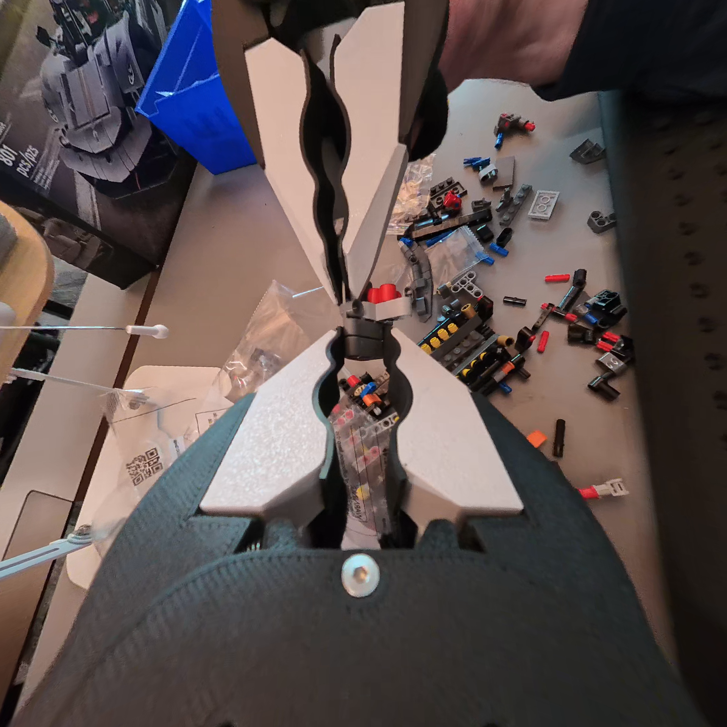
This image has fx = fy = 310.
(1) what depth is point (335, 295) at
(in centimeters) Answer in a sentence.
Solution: The picture puts point (335, 295) at a depth of 14 centimetres.
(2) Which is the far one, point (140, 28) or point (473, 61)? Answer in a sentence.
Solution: Between point (140, 28) and point (473, 61), the one lying at greater depth is point (140, 28).
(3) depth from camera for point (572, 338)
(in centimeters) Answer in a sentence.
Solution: The distance from the camera to point (572, 338) is 21 centimetres.
